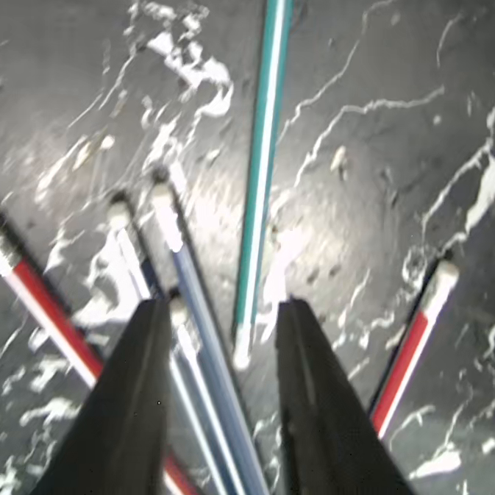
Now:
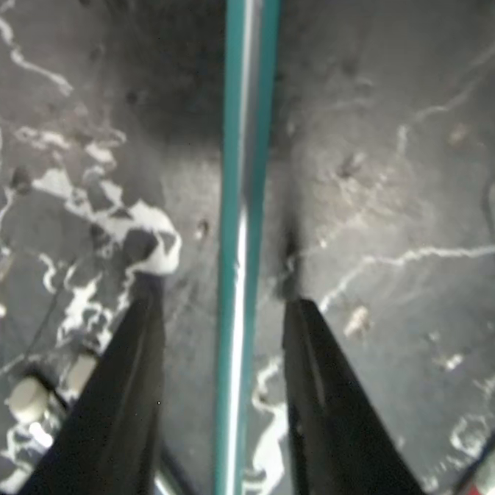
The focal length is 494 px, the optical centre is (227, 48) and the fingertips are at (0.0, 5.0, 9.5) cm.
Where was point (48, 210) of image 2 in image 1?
[154, 63]
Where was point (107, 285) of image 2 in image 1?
[182, 123]
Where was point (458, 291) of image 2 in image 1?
[401, 136]
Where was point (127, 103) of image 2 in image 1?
out of view
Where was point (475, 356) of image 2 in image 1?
[414, 192]
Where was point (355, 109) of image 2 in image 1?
out of view
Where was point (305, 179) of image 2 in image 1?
[308, 47]
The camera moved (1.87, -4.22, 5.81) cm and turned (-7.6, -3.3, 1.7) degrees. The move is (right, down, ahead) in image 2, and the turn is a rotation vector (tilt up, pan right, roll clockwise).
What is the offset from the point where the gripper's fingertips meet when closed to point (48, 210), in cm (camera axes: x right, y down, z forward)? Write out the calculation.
Same point in image 1: (154, 63)
Lens distortion: small
Corrected for the turn = (154, 63) rotated by (7.6, 3.3, -1.7) degrees = (182, -1)
Parallax in y = -1 - 210 = -211 px
Pixels from centre = -1 - 48 = -49 px
Depth = (focal length * move down - pixels from centre * move ahead) / parallax = (494 * (-4.22) - (-49) * 5.81) / (-211) = (-2084.68 - (-284.69)) / (-211) = -1799.99 / (-211) = 8.5 cm
Right of the camera ≈ -3.1 cm
Down from the camera ≈ 2.6 cm
Offset = (right, down, depth) - fingertips = (-3.1, 2.6, 8.5) - (0.0, 5.0, 9.5) = (-3.1, -2.4, -1.0) cm
Between the fingers? no
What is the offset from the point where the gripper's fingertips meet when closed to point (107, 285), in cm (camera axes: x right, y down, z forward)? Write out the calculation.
Same point in image 1: (182, 123)
Lens distortion: small
Corrected for the turn = (182, 123) rotated by (7.6, 3.3, -1.7) degrees = (212, 58)
Parallax in y = 58 - 285 = -227 px
Pixels from centre = 58 - 48 = 10 px
Depth = (focal length * move down - pixels from centre * move ahead) / parallax = (494 * (-4.22) - 10 * 5.81) / (-227) = (-2084.68 - 58.1) / (-227) = -2142.78 / (-227) = 9.4 cm
Right of the camera ≈ -2.3 cm
Down from the camera ≈ 4.2 cm
Offset = (right, down, depth) - fingertips = (-2.3, 4.2, 9.4) - (0.0, 5.0, 9.5) = (-2.3, -0.8, -0.1) cm
Between the fingers? maybe
